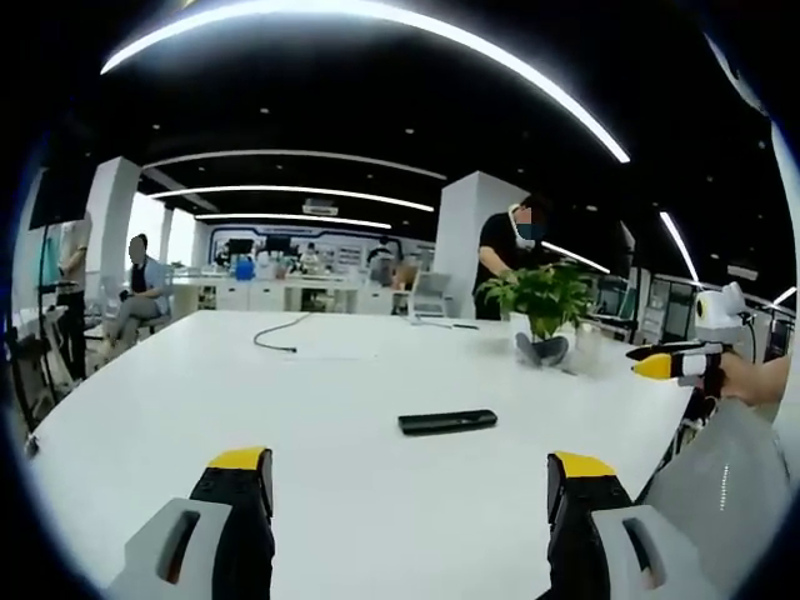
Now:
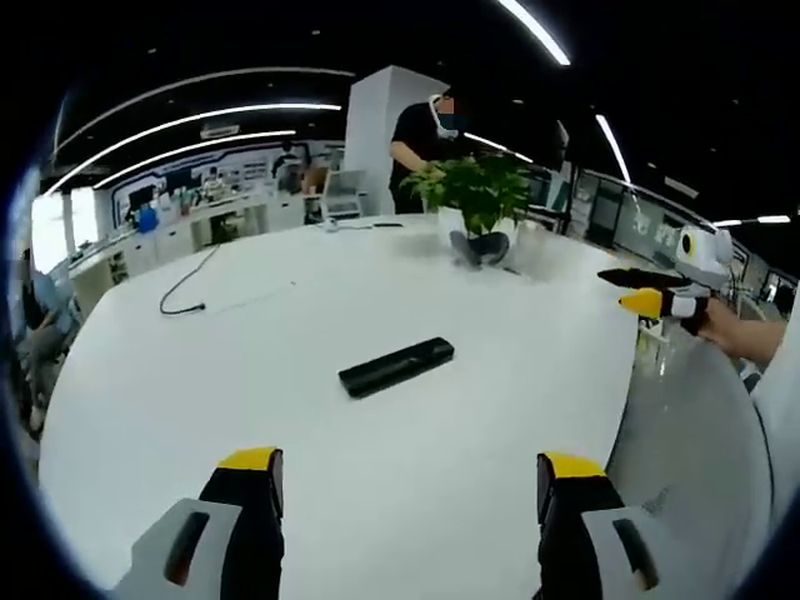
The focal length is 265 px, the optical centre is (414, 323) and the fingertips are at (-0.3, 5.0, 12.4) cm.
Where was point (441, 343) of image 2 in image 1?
[488, 413]
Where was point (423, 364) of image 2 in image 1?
[470, 425]
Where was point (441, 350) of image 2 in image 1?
[487, 418]
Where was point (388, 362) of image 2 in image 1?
[442, 418]
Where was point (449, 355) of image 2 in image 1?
[492, 423]
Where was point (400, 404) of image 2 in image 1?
[443, 448]
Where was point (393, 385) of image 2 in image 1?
[441, 435]
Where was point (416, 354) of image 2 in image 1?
[467, 417]
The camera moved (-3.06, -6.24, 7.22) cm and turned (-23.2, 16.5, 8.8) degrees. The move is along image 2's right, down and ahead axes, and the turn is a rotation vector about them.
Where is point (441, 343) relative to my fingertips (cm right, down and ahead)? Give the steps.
Same point in image 1: (488, 413)
Lens distortion: too large to triangulate
Depth ≈ 35.3 cm
Right of the camera = (x − centre x) × depth ÷ focal length = (441 − 414) × 35.3 ÷ 265 = 3.6 cm
Down from the camera = (y − centre y) × depth ÷ focal length = (343 − 323) × 35.3 ÷ 265 = 2.7 cm
Offset = (right, down, depth) − fingertips = (3.6, 2.7, 35.3) − (-0.3, 5.0, 12.4) = (3.9, -2.3, 22.9) cm
If I closed now, would that point be between the fingertips? no
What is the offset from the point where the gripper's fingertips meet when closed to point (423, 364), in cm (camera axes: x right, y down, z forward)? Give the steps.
Same point in image 1: (470, 425)
Lens distortion: too large to triangulate
Depth ≈ 32.1 cm
Right of the camera = (x − centre x) × depth ÷ focal length = (423 − 414) × 32.1 ÷ 265 = 1.1 cm
Down from the camera = (y − centre y) × depth ÷ focal length = (364 − 323) × 32.1 ÷ 265 = 5.0 cm
Offset = (right, down, depth) − fingertips = (1.1, 5.0, 32.1) − (-0.3, 5.0, 12.4) = (1.4, 0.0, 19.7) cm
If I closed now, would that point be between the fingertips? no
